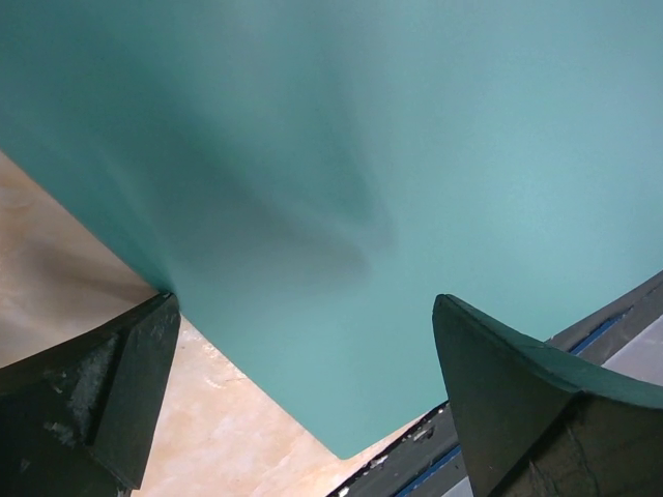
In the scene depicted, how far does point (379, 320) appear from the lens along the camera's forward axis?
206 millimetres

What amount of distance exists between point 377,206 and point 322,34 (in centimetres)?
6.5

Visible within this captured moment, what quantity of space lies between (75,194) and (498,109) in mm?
143

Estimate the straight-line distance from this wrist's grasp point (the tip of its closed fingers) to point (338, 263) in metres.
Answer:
0.031

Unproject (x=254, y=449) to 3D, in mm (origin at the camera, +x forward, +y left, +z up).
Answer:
(221, 39, -101)

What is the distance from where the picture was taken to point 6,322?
0.125m

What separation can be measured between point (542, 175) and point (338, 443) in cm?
17.6

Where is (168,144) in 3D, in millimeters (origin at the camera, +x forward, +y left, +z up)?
(119, 45, 28)

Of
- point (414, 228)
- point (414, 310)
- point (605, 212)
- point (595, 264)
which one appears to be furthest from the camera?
point (595, 264)

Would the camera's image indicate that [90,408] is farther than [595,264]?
No

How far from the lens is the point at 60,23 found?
3.70 inches

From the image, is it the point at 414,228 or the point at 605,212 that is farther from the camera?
the point at 605,212

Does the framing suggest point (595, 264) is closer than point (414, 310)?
No

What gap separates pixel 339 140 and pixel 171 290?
0.242 ft

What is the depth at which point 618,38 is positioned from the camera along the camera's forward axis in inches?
6.89

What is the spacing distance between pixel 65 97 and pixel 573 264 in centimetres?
25.5

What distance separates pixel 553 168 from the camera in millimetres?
200

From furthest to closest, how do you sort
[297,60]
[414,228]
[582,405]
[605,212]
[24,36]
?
[605,212] → [414,228] → [297,60] → [24,36] → [582,405]

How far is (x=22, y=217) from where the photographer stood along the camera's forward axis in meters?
0.112

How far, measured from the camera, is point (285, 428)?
0.223 meters

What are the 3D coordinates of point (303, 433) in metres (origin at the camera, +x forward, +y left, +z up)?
(0.234, 0.015, -0.097)

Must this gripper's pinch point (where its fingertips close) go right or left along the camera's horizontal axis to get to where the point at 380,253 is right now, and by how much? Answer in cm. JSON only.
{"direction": "right", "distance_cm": 2.9}

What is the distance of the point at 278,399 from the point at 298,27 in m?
0.156

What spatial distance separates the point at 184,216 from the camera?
133mm

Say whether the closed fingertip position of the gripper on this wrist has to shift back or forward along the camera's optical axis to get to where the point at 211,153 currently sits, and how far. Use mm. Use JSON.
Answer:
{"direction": "back", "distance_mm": 23}

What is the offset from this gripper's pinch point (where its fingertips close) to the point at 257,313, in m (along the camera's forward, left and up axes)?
(0.021, 0.019, -0.005)

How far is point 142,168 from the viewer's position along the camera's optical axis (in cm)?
12.0
